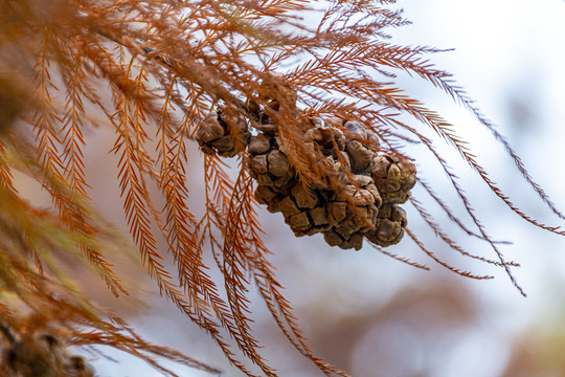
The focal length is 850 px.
Longest side of the pine cone at pixel (x=353, y=213) — how long?
Answer: 28 millimeters.
How far does the pine cone at pixel (x=353, y=213) lie from the point of view of this shot?
Answer: 313 millimeters.
What's the span of the cone cluster at pixel (x=335, y=196) along its longest direction?
Answer: 83 millimeters.
